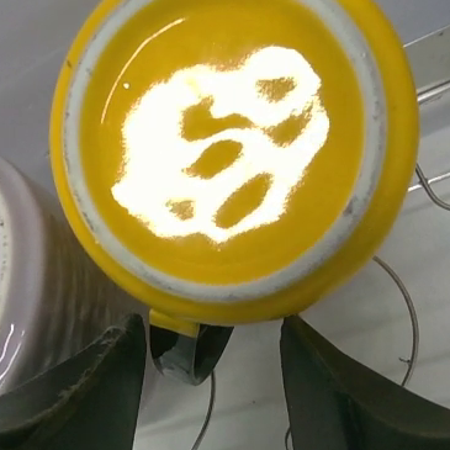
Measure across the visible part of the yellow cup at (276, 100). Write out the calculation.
Real span ≈ 7.9 cm
Endpoints: (79, 238), (389, 22)
Span in the image = √((389 - 79)² + (238 - 22)²) = 378 px
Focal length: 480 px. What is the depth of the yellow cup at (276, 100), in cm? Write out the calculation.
Distance = focal length · real span / span in the image = 480 · 7.9 / 378 = 10.0 cm
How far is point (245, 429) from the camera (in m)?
0.219
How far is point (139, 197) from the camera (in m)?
0.107
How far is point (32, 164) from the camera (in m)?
0.244
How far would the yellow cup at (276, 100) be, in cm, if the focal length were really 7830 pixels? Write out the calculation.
Distance = focal length · real span / span in the image = 7830 · 7.9 / 378 = 163.6 cm
